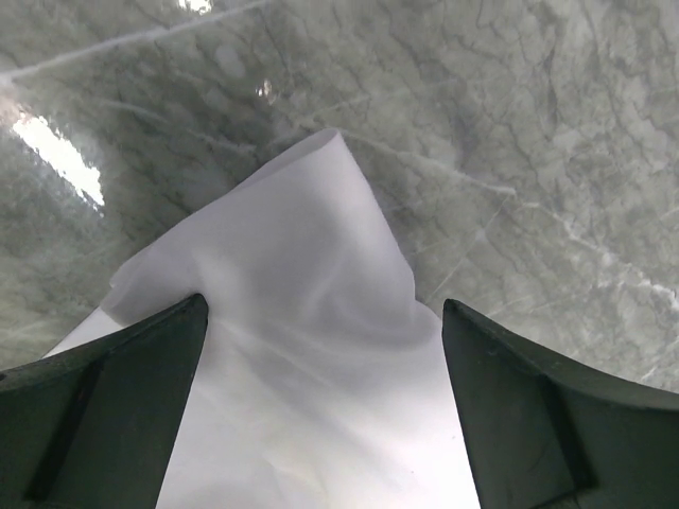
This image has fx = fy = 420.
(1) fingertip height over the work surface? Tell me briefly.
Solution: To bring its tips level with the work surface, the hand must descend 1.5 centimetres.
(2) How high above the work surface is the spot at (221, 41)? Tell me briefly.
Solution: Relative to the work surface, the height of the spot at (221, 41) is 0.0 centimetres.
